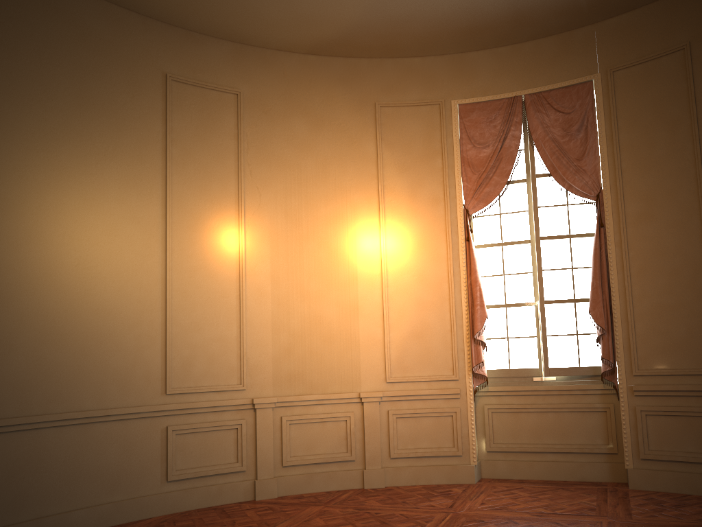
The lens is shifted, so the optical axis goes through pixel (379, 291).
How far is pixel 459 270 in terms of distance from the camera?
5.97 metres

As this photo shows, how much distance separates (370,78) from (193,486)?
167 inches

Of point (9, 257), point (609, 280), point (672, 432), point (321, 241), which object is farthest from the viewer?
point (321, 241)

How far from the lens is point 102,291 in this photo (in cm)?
482

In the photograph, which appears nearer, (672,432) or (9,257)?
(9,257)

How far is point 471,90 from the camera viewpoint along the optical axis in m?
6.14

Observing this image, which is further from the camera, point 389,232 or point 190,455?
point 389,232

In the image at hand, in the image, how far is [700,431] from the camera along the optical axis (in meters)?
4.97

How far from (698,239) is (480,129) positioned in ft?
7.42

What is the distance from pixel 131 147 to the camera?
5.12 meters

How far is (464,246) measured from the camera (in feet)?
19.6

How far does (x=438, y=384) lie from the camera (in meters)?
5.87

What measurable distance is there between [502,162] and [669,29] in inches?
70.9

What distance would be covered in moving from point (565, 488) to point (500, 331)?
1.57 meters

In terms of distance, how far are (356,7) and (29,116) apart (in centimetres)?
280

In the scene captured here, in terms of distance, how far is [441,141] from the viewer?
6130mm

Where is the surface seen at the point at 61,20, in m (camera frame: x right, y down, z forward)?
(-2.50, -2.13, 4.77)

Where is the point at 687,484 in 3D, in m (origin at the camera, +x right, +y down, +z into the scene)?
(2.53, 1.57, 4.98)

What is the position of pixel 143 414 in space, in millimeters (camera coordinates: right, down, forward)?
(-1911, 993, 4933)

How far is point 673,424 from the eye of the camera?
5.11 m

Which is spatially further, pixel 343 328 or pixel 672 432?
pixel 343 328

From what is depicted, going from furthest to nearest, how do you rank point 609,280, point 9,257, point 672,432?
point 609,280, point 672,432, point 9,257

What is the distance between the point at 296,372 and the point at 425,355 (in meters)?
1.25
